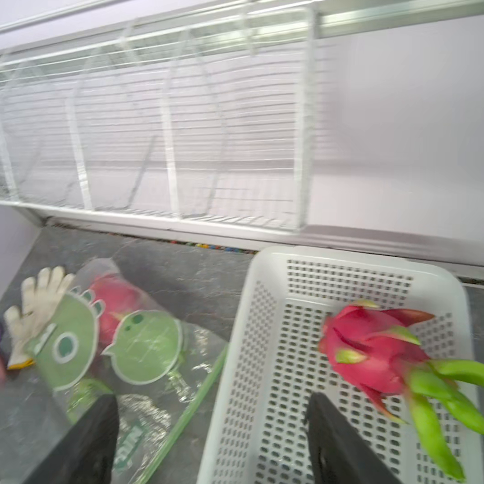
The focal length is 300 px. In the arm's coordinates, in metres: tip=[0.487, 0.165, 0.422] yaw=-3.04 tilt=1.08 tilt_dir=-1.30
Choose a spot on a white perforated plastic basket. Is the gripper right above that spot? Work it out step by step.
White perforated plastic basket: pixel (256, 482)
Going straight down, the gripper lands at: (296, 450)
Error right in the picture ≈ -0.059 m
Error up in the picture ≈ -0.034 m
Picture right, in the arm's axes = (cos(yaw), sin(yaw)) = (cos(-3.04), sin(-3.04)) = (-0.995, -0.101)
Picture up, in the arm's axes = (-sin(yaw), cos(yaw)) = (0.101, -0.995)
Move = error right × picture right + error up × picture up = -0.059 × (-0.995, -0.101) + (-0.034) × (0.101, -0.995) = (0.055, 0.040) m
Target = tip + move = (0.487, 0.165) + (0.055, 0.040) = (0.542, 0.205) m
Length of the move = √(0.055² + 0.040²) = 0.068 m
Lined up (within 0.02 m)? 0.068 ≥ 0.02, so no
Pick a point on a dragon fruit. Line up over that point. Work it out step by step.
Dragon fruit: pixel (373, 351)
Going straight down, the gripper lands at: (296, 450)
Error right in the picture ≈ 0.111 m
Error up in the picture ≈ 0.094 m
Picture right, in the arm's axes = (cos(yaw), sin(yaw)) = (cos(-3.04), sin(-3.04)) = (-0.995, -0.101)
Picture up, in the arm's axes = (-sin(yaw), cos(yaw)) = (0.101, -0.995)
Move = error right × picture right + error up × picture up = 0.111 × (-0.995, -0.101) + 0.094 × (0.101, -0.995) = (-0.101, -0.105) m
Target = tip + move = (0.487, 0.165) + (-0.101, -0.105) = (0.386, 0.060) m
Length of the move = √((-0.101)² + (-0.105)²) = 0.146 m
Lined up before the move (within 0.02 m)? 0.146 ≥ 0.02, so no
